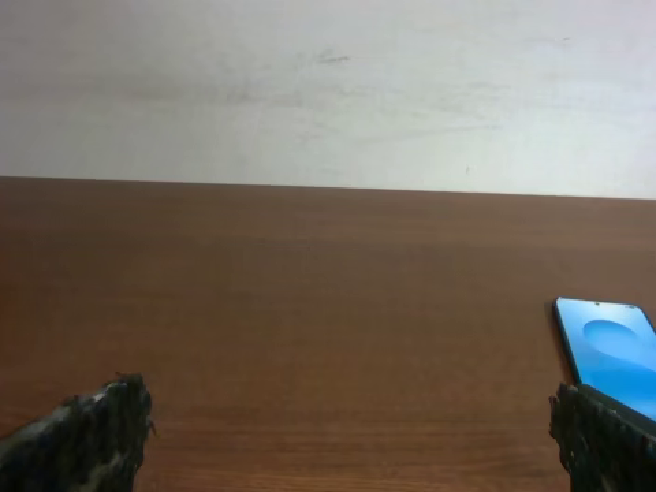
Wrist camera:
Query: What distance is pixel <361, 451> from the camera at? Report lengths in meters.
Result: I'd estimate 0.273 meters.
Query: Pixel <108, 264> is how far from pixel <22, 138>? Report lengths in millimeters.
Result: I'd say 308 millimeters.
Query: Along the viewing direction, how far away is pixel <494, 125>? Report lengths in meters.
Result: Approximately 0.561 meters.
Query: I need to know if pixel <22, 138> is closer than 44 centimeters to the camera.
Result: No
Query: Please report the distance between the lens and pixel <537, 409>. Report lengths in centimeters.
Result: Maybe 29.4 centimeters.
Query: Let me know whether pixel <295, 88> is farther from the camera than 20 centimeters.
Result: Yes
